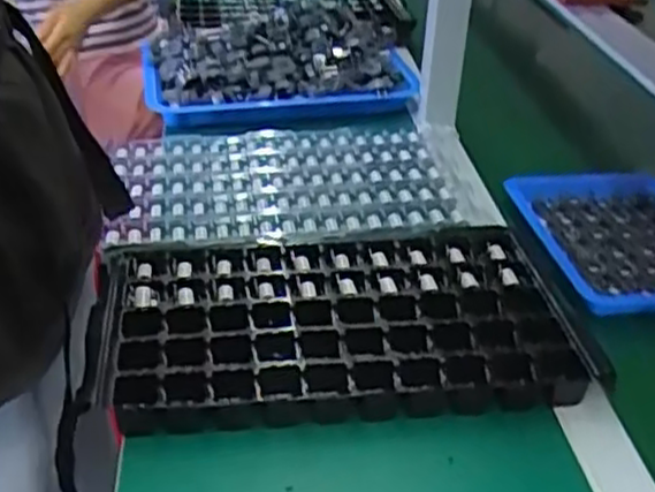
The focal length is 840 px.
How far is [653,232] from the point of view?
0.80 metres

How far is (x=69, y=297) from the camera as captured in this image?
569 millimetres

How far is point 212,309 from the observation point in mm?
631

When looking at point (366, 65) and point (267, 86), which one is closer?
point (267, 86)

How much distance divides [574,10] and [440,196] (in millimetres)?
773

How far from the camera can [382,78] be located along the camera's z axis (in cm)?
97.0

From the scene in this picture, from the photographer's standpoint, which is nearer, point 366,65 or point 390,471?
point 390,471

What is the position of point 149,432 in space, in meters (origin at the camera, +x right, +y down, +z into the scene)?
(-0.119, 0.124, 0.553)

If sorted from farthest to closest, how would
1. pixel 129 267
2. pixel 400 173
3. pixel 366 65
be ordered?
pixel 366 65, pixel 400 173, pixel 129 267

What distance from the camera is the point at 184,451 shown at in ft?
1.79

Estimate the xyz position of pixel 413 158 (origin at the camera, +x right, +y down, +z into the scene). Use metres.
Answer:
(0.088, -0.090, 0.864)

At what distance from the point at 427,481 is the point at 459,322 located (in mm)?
136

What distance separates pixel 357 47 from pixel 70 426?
2.023 ft

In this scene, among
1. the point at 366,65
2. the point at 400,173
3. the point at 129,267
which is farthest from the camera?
the point at 366,65

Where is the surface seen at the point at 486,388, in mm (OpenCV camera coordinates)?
(108, 97, 577)

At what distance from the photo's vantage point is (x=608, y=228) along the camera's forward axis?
2.610 feet

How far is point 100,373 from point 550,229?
433mm

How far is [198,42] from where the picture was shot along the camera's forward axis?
1013 millimetres

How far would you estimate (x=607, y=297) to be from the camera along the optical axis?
695 mm

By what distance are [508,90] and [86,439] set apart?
35.46 inches

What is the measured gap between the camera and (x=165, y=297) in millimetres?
639

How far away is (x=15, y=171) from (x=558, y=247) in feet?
1.60
